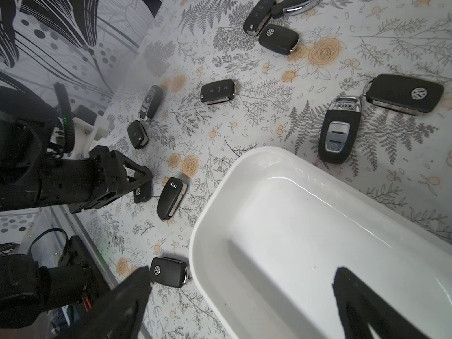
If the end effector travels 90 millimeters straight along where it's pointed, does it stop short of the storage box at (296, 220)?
Yes.
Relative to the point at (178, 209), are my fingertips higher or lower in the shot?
Lower.
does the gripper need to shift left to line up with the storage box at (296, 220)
No.
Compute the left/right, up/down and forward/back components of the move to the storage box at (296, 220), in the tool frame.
65 millimeters right / 67 millimeters down / 119 millimeters forward.
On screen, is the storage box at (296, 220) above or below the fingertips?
Above.
